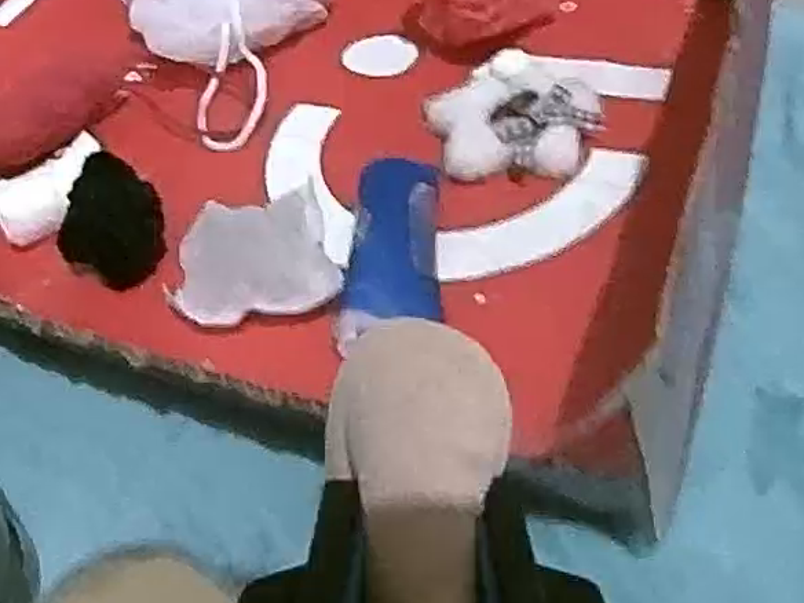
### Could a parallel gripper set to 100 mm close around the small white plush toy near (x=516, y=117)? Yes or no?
yes

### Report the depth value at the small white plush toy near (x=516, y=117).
The camera is 282 mm from the small white plush toy near (x=516, y=117).

